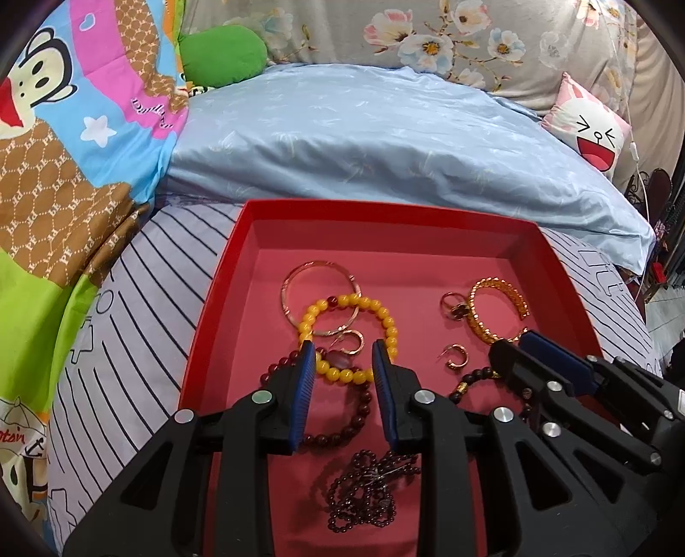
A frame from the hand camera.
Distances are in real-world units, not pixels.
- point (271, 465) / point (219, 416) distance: 6.7 cm
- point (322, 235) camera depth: 19.6 cm
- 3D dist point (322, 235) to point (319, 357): 9.2 cm
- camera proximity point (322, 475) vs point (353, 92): point (322, 475)
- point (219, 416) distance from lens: 7.1 cm
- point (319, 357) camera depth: 14.9 cm
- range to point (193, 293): 18.0 cm
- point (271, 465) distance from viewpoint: 11.0 cm
